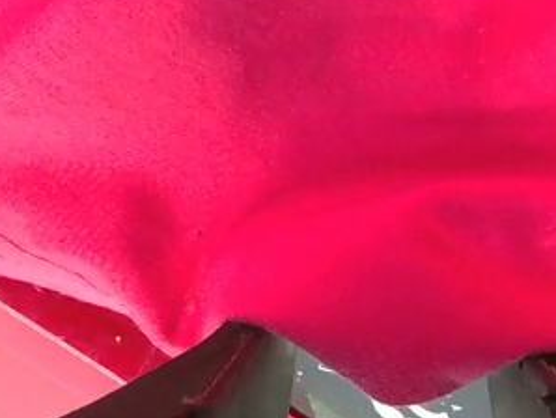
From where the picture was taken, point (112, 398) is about 9.3 centimeters away.
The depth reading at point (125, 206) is 13.6 centimeters.
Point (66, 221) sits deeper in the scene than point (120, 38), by 2.0 centimeters.
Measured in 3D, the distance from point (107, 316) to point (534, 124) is 13.0 centimeters.
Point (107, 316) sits 19.8 centimeters from the camera.
